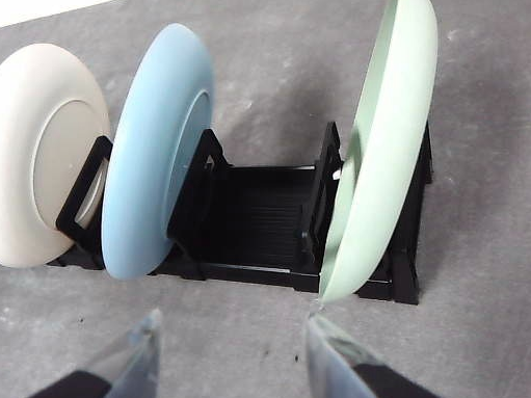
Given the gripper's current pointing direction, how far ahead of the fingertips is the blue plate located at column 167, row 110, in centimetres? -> Looks like 18.1 cm.
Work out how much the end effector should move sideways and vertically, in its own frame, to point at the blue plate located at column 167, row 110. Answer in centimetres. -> Move 4.1 cm to the left and 4.1 cm up.
